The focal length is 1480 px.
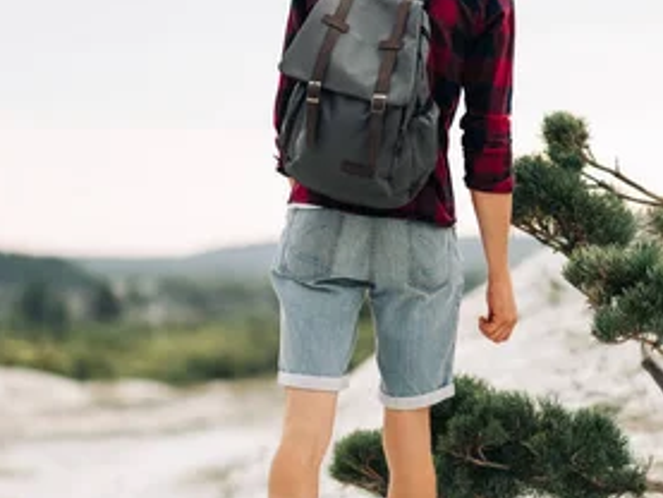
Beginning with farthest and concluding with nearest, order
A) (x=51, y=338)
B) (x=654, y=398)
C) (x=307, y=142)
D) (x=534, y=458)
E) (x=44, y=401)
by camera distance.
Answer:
1. (x=51, y=338)
2. (x=44, y=401)
3. (x=654, y=398)
4. (x=534, y=458)
5. (x=307, y=142)

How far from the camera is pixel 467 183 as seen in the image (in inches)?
132

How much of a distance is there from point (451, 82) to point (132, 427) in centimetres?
1478

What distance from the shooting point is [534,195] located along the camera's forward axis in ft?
14.0

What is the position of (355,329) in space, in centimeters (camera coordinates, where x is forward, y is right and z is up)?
(344, 6, -19)

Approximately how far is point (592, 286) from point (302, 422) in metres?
0.82

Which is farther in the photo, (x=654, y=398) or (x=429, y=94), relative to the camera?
(x=654, y=398)

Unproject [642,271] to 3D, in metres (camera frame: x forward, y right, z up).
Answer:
(3.60, 0.77, -0.06)

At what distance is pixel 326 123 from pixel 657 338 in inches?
42.3

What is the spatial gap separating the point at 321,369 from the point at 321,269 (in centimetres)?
23

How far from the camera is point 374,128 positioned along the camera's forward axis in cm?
312

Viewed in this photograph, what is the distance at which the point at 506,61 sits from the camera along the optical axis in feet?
10.9

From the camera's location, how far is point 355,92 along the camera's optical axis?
3128 mm

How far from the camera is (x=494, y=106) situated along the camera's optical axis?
3311 mm

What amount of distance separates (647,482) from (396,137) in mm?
1554

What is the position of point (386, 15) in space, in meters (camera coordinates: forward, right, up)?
(3.19, 0.12, 0.50)

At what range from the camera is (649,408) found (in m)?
8.46

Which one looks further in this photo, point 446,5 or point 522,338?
point 522,338

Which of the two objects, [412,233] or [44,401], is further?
[44,401]

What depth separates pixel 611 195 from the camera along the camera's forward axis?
171 inches

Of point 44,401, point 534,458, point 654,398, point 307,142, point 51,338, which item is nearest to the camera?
point 307,142

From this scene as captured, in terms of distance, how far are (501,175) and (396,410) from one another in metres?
0.63

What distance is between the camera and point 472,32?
10.8ft
